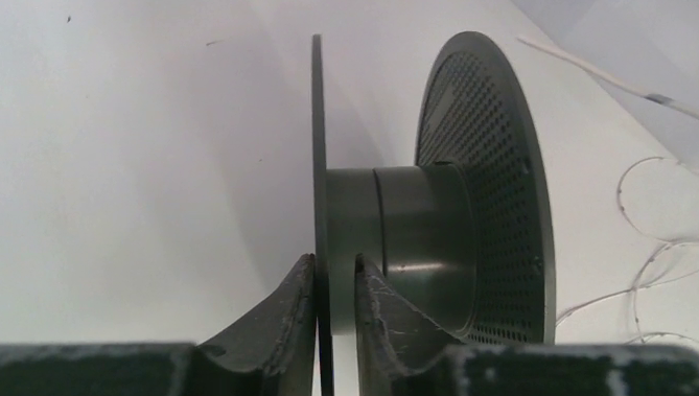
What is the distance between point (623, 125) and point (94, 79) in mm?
424

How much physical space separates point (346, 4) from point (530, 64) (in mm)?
162

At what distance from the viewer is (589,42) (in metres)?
0.360

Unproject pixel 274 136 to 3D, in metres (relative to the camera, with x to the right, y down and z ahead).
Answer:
(-0.058, -0.047, 0.347)

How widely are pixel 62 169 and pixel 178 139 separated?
0.089 meters

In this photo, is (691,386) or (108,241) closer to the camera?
(691,386)

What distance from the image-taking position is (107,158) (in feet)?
1.107

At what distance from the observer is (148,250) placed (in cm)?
31.6

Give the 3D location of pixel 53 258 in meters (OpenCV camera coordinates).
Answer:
(-0.211, 0.043, 0.312)

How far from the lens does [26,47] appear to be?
1.199ft

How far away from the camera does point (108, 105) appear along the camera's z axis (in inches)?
13.83

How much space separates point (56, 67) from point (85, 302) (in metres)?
0.195

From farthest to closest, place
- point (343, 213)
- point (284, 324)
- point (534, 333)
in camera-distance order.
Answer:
point (343, 213)
point (534, 333)
point (284, 324)

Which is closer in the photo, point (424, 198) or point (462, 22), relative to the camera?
point (424, 198)

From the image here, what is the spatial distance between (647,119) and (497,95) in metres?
0.267

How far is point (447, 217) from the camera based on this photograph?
183 mm

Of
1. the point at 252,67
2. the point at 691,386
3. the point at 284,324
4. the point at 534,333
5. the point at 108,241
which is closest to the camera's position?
the point at 691,386

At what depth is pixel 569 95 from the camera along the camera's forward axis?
367mm

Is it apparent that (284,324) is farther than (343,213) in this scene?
No

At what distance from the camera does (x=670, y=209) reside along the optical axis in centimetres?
33.8

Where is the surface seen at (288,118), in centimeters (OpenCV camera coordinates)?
(-4.8, -6.2, 35.2)

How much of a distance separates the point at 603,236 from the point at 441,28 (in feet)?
0.687

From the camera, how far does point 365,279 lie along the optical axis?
0.392ft
